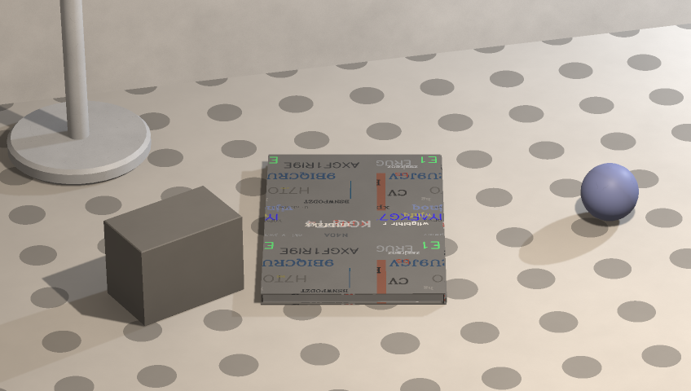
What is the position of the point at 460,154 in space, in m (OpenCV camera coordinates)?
(0.088, -0.031, 2.406)

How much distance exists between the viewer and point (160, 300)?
2205 millimetres

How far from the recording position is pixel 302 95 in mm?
2484

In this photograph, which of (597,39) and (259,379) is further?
(597,39)

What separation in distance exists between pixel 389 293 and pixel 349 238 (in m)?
0.079

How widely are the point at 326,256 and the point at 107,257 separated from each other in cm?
16.0

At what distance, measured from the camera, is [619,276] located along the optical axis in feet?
7.410

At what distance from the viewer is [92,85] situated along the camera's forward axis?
2.832 metres

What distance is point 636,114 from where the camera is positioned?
8.058ft

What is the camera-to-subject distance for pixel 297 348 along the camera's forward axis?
7.163ft

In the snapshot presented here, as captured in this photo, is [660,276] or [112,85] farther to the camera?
[112,85]

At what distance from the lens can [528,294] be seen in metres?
2.239

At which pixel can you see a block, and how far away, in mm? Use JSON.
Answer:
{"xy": [173, 255], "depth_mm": 2193}

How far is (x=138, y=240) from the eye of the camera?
2188 mm

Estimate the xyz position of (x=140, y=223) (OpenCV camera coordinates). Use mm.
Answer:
(-144, 20, 2207)

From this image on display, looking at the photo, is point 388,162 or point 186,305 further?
point 388,162

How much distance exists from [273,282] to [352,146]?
213mm

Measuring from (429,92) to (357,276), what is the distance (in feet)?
0.943
